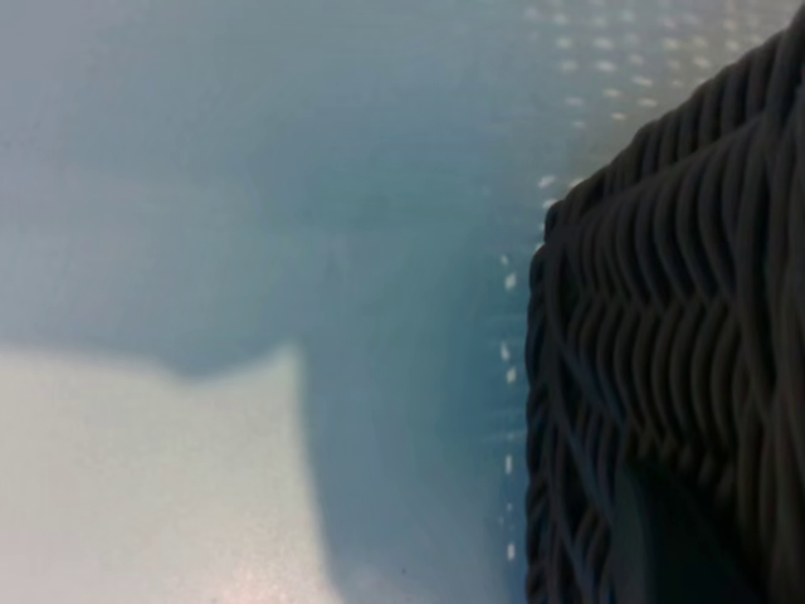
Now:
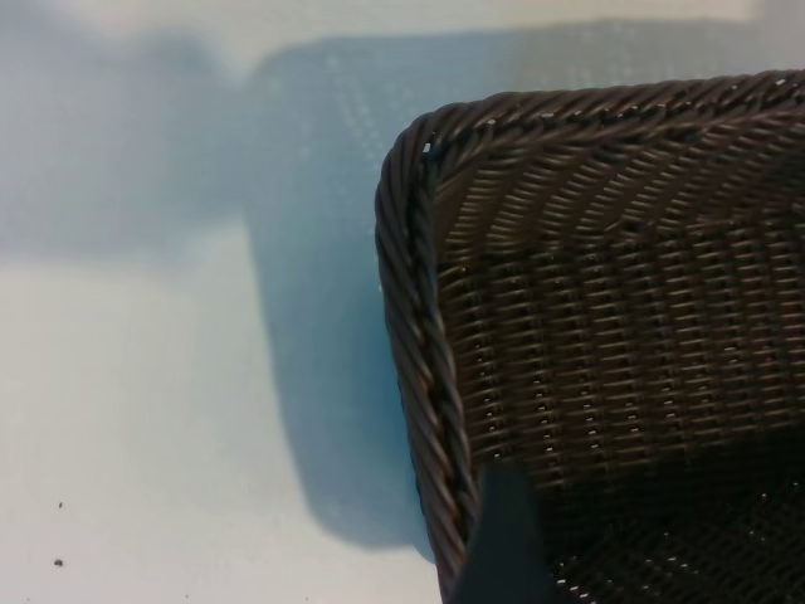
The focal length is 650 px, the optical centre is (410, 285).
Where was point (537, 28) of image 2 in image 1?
out of view
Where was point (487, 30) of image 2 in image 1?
out of view
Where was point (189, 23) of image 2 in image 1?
out of view
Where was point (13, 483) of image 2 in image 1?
out of view
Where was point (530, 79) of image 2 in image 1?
out of view
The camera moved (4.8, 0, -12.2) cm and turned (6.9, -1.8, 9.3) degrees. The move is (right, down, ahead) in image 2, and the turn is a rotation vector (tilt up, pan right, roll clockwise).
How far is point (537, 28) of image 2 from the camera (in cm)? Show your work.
Match in image 1: out of view, so can't triangulate
Depth ≈ 30.7 cm
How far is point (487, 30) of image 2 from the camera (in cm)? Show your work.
Match in image 1: out of view, so can't triangulate
Depth ≈ 30.0 cm
